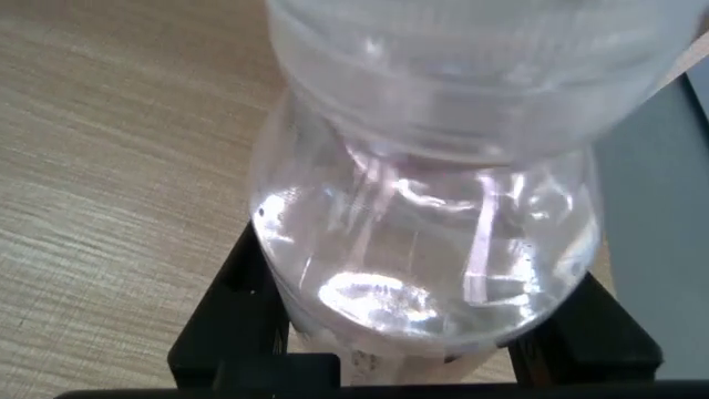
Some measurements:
(1) Estimate the camera's range to pixel (274,88). [centimetres]
Solution: Its depth is about 23 centimeters.
